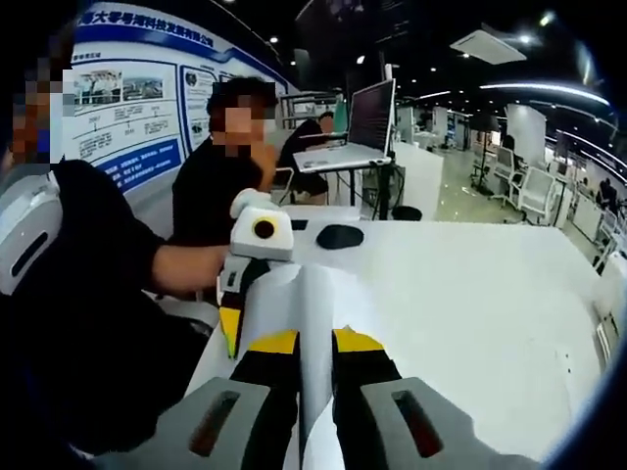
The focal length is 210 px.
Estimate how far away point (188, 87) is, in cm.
131.9
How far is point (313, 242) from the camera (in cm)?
45.2
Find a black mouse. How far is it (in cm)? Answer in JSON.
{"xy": [336, 237], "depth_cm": 44.1}
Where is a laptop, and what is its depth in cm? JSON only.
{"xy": [366, 146], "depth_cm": 63.2}
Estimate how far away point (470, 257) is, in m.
0.36
